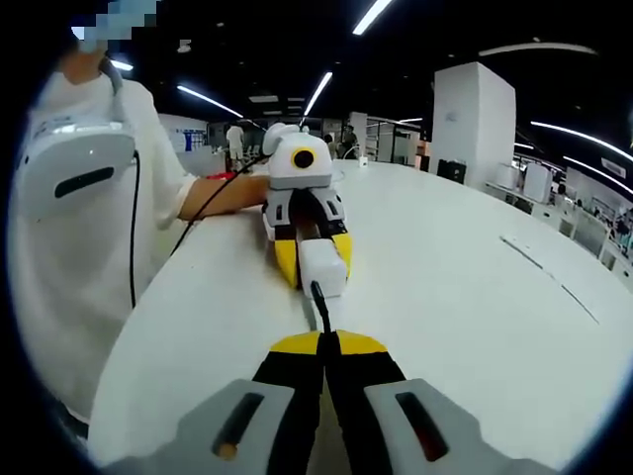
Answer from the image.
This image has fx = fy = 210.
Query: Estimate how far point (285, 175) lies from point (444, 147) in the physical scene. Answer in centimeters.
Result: 338.5 cm
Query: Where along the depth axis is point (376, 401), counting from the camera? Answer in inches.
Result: 2.0 in
